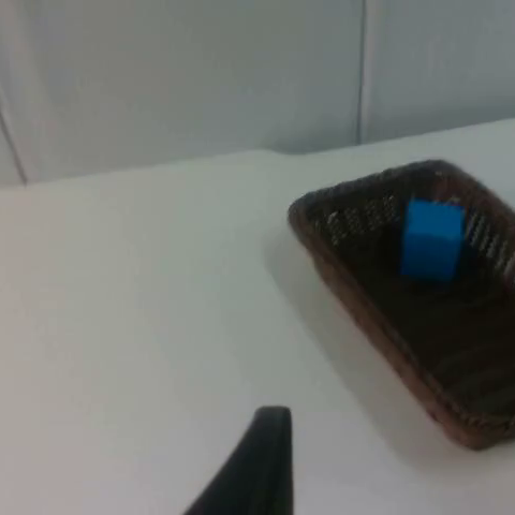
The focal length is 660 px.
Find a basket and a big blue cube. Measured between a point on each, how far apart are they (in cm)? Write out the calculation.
Basket: at (392, 347), depth ≈ 48.9 cm
Big blue cube: at (432, 239), depth ≈ 57.4 cm
Offset across the image ≈ 9.5 cm
Depth offset = 57.4 − 48.9 = 8.5 cm
Distance = √(offset across the image² + depth offset²) = √(9.5² + 8.5²) = 12.7 cm
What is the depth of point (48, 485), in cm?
46.7
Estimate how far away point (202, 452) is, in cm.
48.7
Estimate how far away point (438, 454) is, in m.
0.486
